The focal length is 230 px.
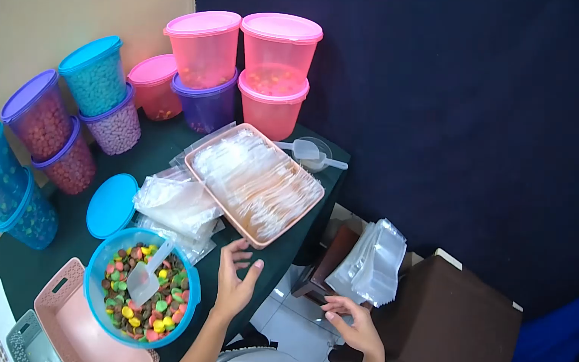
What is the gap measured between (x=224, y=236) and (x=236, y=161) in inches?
7.68

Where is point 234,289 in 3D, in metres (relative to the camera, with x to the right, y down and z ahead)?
(-0.078, 0.161, 0.307)

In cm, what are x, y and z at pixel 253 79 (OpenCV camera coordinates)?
(-9.8, -28.9, 61.1)

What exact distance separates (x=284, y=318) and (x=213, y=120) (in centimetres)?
100.7

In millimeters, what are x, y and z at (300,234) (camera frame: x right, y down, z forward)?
(30, 135, 575)

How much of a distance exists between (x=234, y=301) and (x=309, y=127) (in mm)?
661

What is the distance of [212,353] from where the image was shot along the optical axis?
0.27 meters

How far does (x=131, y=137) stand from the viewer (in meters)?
0.62

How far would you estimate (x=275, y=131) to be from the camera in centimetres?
74.7

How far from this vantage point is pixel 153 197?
1.571ft

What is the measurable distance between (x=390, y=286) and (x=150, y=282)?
27.48 inches

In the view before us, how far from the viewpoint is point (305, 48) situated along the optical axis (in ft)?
1.63

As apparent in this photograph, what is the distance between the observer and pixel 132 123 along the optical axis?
60.4cm

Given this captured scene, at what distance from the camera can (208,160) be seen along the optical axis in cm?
57.5

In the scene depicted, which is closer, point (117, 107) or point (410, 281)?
point (117, 107)

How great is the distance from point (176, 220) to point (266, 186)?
0.723ft

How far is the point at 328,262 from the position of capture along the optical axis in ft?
2.93

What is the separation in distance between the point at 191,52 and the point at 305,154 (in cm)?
45.4

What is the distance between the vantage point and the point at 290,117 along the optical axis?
2.358 ft
